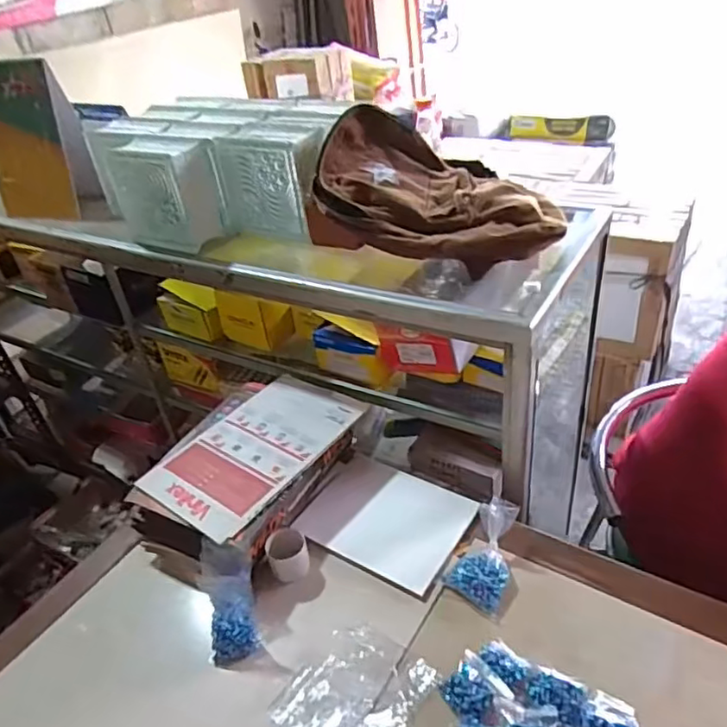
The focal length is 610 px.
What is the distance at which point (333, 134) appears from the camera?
100.7 cm

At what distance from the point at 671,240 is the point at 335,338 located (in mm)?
1108

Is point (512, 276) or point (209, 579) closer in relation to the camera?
point (209, 579)

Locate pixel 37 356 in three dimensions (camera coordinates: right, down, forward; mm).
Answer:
(-1078, -24, 2006)

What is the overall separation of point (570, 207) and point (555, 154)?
4.425ft

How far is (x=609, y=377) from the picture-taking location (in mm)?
1970

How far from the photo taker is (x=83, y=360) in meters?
2.106

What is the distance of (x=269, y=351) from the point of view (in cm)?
129.2

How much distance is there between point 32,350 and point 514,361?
1.722 meters

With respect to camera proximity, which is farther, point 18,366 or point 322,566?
point 18,366

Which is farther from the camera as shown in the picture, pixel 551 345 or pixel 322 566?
pixel 551 345

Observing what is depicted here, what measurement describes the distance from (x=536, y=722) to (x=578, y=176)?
1960 millimetres

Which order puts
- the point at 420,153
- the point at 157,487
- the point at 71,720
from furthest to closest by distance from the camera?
the point at 420,153 → the point at 157,487 → the point at 71,720

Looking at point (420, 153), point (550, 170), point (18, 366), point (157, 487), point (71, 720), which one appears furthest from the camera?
point (550, 170)

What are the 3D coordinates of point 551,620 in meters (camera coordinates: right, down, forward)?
(0.254, 0.348, 0.822)

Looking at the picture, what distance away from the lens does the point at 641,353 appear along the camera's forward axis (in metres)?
1.929

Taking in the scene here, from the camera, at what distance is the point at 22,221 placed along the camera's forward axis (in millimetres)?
1431

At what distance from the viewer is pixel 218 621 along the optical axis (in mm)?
840

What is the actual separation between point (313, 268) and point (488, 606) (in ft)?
2.291

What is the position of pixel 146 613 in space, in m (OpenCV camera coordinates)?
(-0.321, 0.370, 0.897)

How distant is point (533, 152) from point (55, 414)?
6.555 feet

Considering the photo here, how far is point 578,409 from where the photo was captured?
4.450 feet

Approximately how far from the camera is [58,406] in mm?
2127
